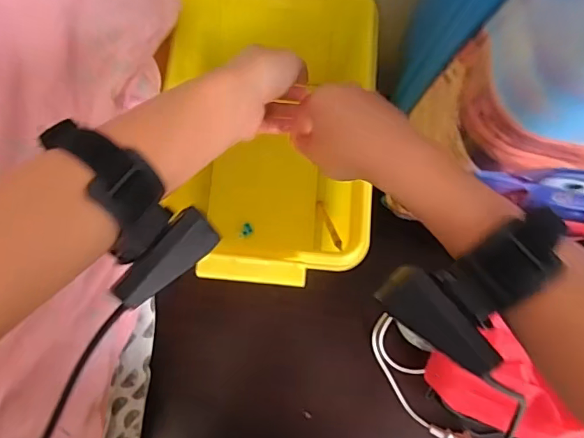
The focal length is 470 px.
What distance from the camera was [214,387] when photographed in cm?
65.8

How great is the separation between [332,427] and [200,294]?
0.260 m

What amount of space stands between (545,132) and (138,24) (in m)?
0.296

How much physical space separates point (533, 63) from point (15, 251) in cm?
27.2

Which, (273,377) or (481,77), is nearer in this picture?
(481,77)

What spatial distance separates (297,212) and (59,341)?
313 millimetres

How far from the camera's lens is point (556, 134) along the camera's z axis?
270 millimetres

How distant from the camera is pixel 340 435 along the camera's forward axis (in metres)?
0.647

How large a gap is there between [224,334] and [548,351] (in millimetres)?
489

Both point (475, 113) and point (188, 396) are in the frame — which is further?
point (188, 396)

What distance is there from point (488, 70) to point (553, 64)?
0.168ft

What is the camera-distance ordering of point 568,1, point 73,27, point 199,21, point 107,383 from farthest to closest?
point 199,21 > point 107,383 > point 73,27 > point 568,1

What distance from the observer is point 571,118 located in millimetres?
255

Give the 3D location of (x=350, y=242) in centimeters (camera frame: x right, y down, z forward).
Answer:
(5.2, 2.1, 42.3)

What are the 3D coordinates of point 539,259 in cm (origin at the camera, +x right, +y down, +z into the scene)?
(11.8, 2.0, 23.1)

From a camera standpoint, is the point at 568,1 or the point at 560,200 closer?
the point at 568,1

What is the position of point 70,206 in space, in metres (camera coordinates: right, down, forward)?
(-0.109, -0.006, 0.228)

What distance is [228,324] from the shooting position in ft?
2.197

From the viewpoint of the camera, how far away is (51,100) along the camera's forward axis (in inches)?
13.60

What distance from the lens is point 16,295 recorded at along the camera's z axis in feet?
0.672

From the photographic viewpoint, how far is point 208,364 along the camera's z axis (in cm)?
65.8

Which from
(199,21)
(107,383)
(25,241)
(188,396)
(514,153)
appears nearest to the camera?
(25,241)

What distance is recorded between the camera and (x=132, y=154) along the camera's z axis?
241 mm
